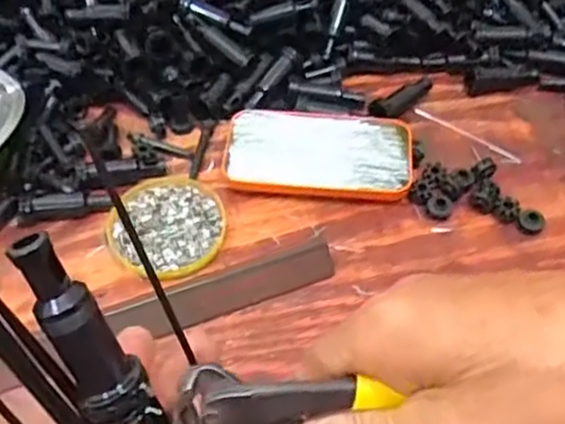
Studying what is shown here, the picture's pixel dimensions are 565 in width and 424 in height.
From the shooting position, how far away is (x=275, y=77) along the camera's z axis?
1.883 feet

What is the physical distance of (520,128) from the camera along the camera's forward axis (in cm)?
57.0

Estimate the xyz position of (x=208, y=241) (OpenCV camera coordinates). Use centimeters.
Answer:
(-5.4, 2.2, 49.6)

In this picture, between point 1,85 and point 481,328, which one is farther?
point 1,85

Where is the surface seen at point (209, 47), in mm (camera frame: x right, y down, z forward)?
(-63, -143, 592)

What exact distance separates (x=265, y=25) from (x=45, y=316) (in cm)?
44.2

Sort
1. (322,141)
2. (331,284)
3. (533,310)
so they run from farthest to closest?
(322,141) → (331,284) → (533,310)

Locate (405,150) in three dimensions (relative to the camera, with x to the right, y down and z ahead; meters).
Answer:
(0.098, -0.049, 0.534)

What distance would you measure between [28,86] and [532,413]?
1.616 ft

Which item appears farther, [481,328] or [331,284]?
[331,284]

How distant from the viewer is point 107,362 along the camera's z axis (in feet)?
0.756

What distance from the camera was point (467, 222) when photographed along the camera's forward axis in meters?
0.510

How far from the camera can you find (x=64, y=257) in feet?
1.567

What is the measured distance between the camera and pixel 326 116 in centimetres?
54.8

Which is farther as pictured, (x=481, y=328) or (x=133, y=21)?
(x=133, y=21)

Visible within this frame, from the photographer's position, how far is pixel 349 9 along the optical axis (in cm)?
60.6

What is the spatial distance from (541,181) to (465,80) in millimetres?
123

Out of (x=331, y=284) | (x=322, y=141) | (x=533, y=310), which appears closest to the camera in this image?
(x=533, y=310)

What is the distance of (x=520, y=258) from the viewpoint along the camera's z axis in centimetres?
48.3

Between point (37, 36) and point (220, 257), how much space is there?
0.886 ft

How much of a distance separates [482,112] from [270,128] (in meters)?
0.193

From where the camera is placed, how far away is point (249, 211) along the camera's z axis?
1.696 ft

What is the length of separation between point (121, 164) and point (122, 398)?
1.070 ft
